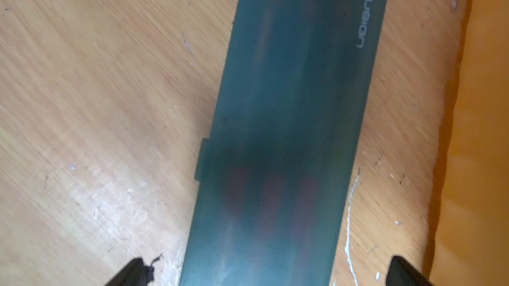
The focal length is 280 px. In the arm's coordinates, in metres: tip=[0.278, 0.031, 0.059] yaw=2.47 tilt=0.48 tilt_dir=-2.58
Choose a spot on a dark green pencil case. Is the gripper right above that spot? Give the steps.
Dark green pencil case: at (295, 122)
Where the gripper would land: (249, 233)
Offset right in the picture ≈ 0.022 m
Offset up in the picture ≈ 0.047 m
Picture right, in the arm's axes = (cos(yaw), sin(yaw)) = (cos(2.47), sin(2.47)) = (-0.783, 0.622)
Picture up, in the arm's axes = (-sin(yaw), cos(yaw)) = (-0.622, -0.783)
Move = offset right × picture right + offset up × picture up = 0.022 × (-0.783, 0.622) + 0.047 × (-0.622, -0.783) = (-0.046, -0.023) m
New position = tip + move = (0.278, 0.031) + (-0.046, -0.023) = (0.232, 0.008) m
Distance to move = √((-0.046)² + (-0.023)²) = 0.051 m
Lined up (within 0.02 m)? 0.051 ≥ 0.02, so no
